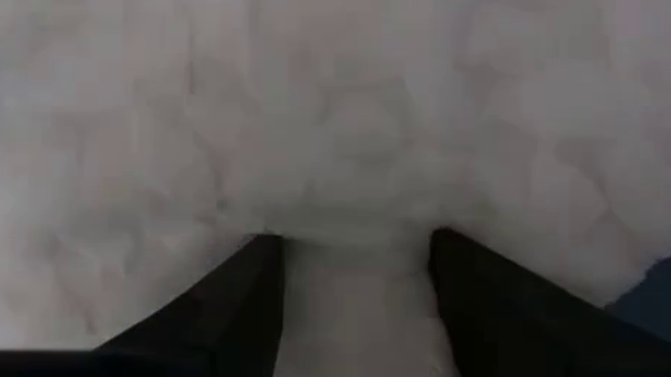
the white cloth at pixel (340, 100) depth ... 10.2 cm
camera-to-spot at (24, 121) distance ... 11.7 cm
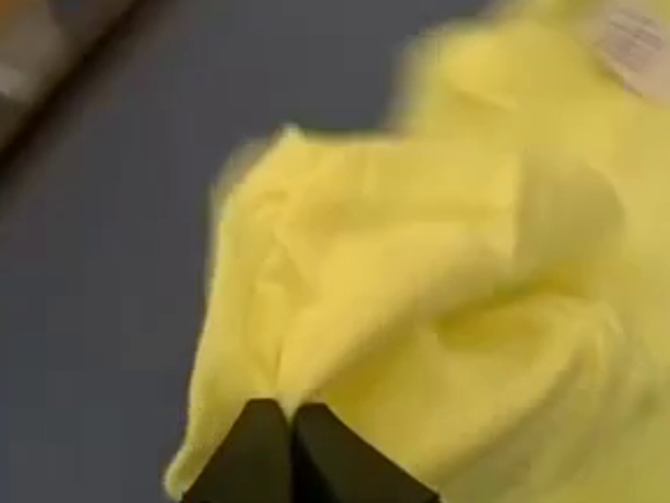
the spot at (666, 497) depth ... 36.9 cm
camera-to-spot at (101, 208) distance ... 44.4 cm
